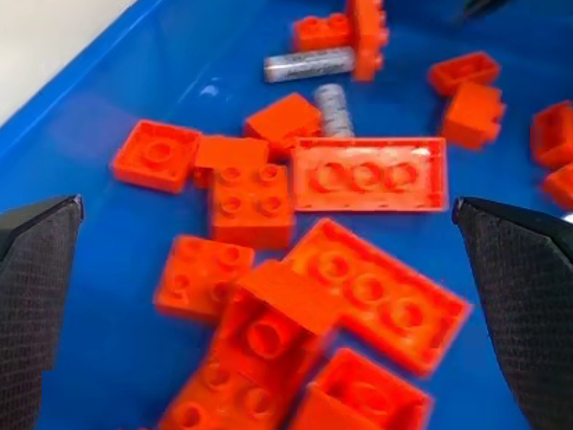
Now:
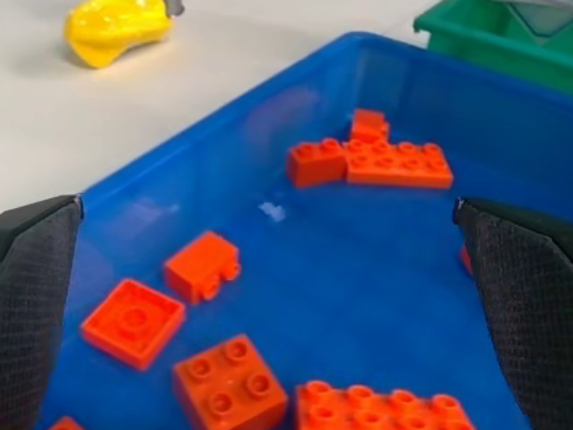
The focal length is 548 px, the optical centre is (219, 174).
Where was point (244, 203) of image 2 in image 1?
[209, 67]
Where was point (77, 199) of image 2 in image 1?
on the gripper
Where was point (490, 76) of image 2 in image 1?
out of view
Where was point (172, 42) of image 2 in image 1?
out of view
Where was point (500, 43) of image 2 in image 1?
out of view
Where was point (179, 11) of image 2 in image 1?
out of view
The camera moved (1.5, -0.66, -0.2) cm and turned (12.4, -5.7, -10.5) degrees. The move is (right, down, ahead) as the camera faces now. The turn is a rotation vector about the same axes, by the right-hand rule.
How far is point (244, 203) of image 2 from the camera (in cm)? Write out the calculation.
Same point in image 1: (209, 67)
Lens distortion: small
With the camera's turn undone = (209, 67) rotated by (-12.4, 5.7, 10.5) degrees = (272, 191)
Parallax in x = 272 - 244 = 28 px
Pixels from centre = 272 - 219 = 53 px
Depth = (focal length * move right - pixels from centre * move ahead) / parallax = (548 * 1.5 - 53 * (-0.2)) / 28 = (822 - (-10.6)) / 28 = 832.6 / 28 = 29.7 cm
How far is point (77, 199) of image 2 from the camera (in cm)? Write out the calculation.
Same point in image 1: it moves with the camera, so can't triangulate
Depth by eye: about 10.1 cm
